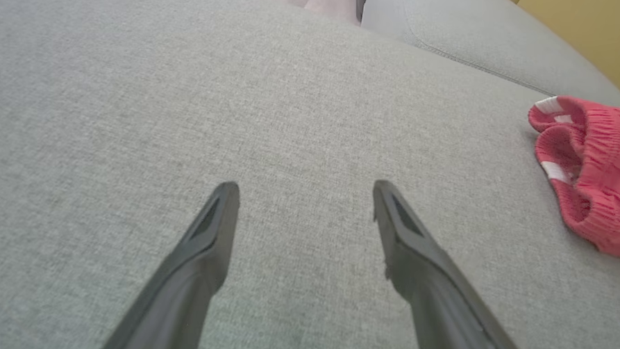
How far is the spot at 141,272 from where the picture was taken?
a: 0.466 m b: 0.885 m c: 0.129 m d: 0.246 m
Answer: c
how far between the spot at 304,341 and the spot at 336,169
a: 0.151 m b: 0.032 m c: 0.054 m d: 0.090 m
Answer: d
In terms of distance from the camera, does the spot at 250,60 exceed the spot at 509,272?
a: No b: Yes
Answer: b
